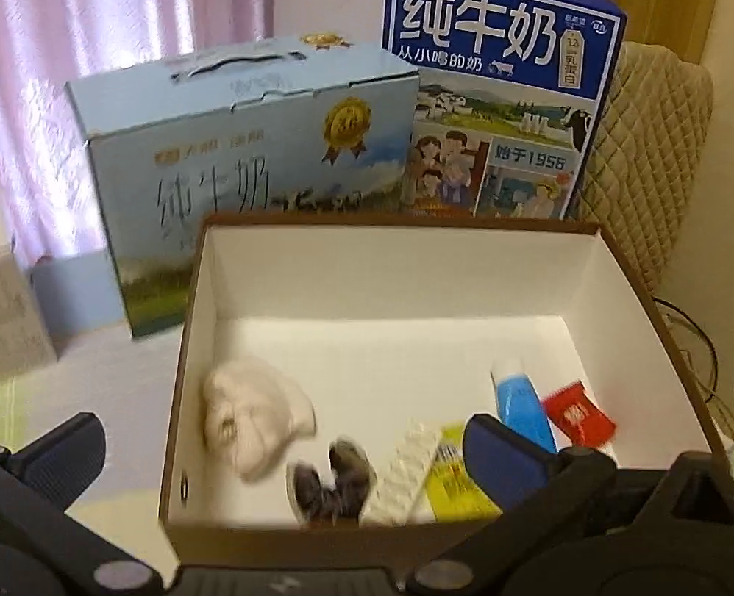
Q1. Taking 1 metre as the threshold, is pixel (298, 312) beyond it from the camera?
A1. No

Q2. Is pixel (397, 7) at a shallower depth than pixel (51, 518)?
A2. No

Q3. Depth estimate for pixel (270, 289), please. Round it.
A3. 0.47 metres

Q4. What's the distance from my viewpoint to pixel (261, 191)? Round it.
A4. 0.43 metres

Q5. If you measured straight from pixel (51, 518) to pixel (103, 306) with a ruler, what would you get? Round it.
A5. 0.47 metres

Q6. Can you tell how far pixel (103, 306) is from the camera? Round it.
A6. 0.48 metres

